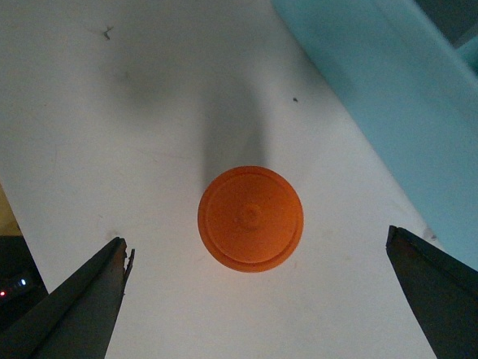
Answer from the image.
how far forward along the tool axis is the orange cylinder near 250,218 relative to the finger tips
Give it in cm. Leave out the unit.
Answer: 2.9
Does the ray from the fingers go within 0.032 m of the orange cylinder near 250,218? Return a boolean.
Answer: true
